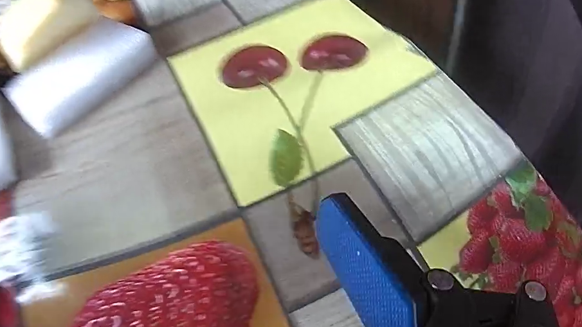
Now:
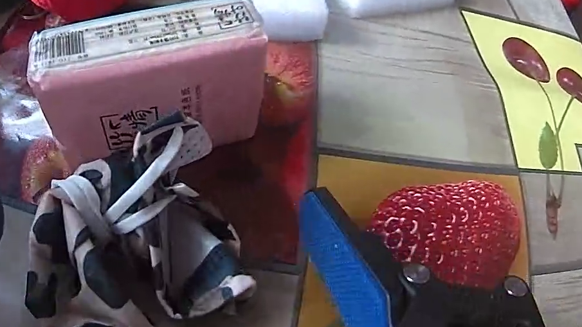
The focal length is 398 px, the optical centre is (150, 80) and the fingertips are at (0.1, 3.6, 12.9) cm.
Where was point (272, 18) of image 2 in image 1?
out of view
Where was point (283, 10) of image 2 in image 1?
out of view
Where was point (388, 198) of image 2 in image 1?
[86, 304]
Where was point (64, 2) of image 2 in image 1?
out of view
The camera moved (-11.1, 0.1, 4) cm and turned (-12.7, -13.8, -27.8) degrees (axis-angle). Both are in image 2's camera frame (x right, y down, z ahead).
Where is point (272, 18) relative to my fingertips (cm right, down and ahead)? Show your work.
Same point in image 1: out of view, so can't triangulate
Depth by eye ≈ 17.4 cm
Right of the camera ≈ 5.6 cm
Down from the camera ≈ -2.9 cm
Offset = (right, down, depth) − fingertips = (5.6, -2.9, 17.4) − (0.1, 3.6, 12.9) = (5.5, -6.5, 4.5) cm
Between the fingers? no
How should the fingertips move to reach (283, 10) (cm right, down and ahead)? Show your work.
Same point in image 1: out of view, so can't triangulate
Depth by eye ≈ 17.3 cm
Right of the camera ≈ 6.1 cm
Down from the camera ≈ -3.2 cm
Offset = (right, down, depth) − fingertips = (6.1, -3.2, 17.3) − (0.1, 3.6, 12.9) = (6.0, -6.8, 4.4) cm
Between the fingers? no
